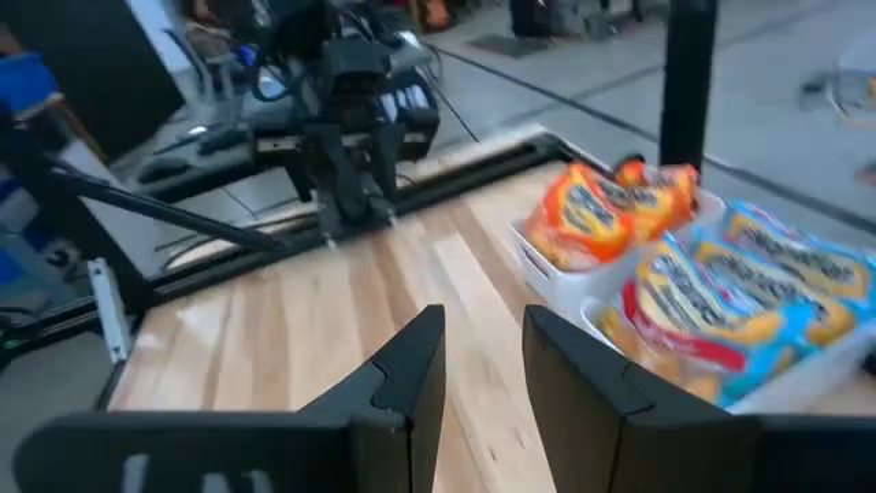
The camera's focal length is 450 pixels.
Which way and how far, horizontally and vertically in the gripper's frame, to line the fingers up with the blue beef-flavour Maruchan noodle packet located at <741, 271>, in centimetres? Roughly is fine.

24 cm to the right, 9 cm down

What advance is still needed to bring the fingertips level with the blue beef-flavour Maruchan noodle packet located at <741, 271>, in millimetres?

247 mm

